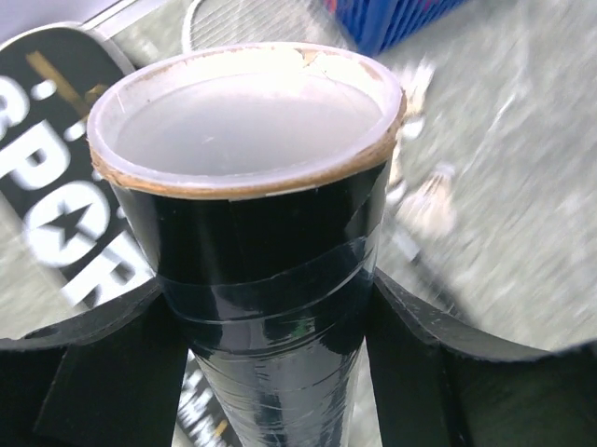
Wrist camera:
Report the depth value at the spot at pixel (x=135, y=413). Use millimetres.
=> roughly 86 millimetres
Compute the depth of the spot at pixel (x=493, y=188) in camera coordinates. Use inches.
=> roughly 18.3 inches
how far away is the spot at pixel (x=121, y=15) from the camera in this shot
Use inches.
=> roughly 19.9 inches
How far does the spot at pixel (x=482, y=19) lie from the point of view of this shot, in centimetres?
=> roughly 48.8 centimetres
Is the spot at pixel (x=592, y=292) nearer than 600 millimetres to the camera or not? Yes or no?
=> yes
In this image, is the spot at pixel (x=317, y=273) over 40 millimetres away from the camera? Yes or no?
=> yes
